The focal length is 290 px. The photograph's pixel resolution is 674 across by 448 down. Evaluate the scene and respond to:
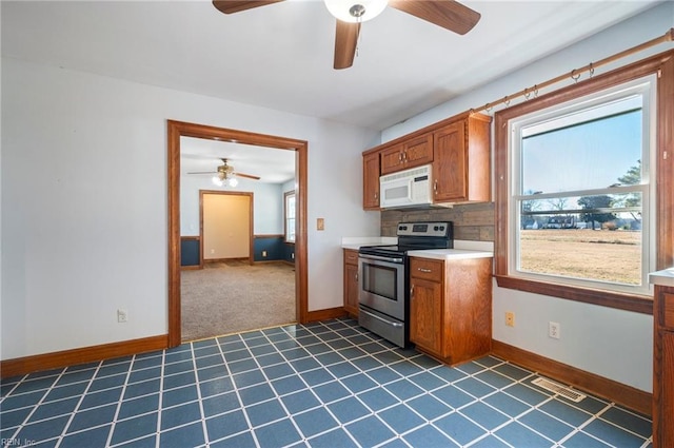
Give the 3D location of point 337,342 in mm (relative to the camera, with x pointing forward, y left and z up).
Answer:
(2852, -5, -1156)

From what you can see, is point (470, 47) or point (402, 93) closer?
point (470, 47)

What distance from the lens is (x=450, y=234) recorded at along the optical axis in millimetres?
2941

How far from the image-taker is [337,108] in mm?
3258

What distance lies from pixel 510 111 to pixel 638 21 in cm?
83

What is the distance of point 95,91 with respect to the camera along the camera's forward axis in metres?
2.50

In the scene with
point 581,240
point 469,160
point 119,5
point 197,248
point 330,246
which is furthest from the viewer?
point 197,248

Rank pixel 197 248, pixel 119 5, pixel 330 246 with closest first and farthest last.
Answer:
pixel 119 5 → pixel 330 246 → pixel 197 248

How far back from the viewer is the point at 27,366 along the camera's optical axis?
2246mm

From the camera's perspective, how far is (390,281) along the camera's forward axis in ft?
9.25

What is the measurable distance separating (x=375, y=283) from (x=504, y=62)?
2.24 metres

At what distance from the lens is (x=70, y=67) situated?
2396 mm

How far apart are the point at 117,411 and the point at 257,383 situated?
828 mm

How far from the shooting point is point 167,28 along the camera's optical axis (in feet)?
6.35

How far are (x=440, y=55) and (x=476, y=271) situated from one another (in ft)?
5.80

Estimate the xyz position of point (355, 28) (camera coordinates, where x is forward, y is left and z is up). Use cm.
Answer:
(154, -10, 103)

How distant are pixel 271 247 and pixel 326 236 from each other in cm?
535

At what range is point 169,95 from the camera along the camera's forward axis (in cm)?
278

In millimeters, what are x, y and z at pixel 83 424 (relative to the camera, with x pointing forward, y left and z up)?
(1648, 1436, -1134)

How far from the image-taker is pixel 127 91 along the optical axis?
261 cm

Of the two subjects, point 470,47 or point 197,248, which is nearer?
point 470,47

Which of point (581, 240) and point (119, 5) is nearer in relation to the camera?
point (119, 5)

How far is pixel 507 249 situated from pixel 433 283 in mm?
719
